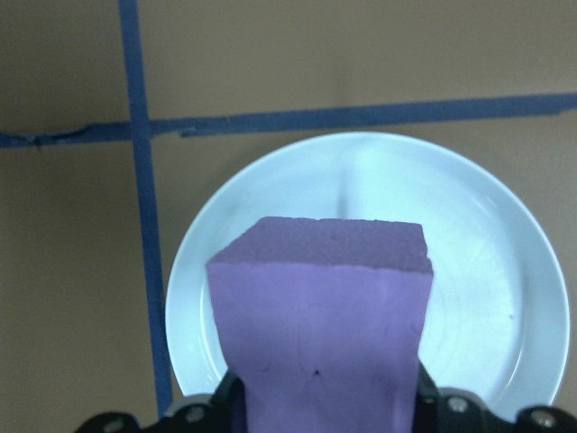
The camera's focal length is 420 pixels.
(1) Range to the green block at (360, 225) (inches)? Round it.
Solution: no green block in view
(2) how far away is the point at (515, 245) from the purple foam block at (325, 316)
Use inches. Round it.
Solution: 5
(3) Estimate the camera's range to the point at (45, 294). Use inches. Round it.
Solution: 9
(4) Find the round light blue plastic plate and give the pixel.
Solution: (488, 271)
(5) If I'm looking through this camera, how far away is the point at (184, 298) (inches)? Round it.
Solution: 8
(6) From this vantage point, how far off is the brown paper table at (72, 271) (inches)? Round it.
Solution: 9
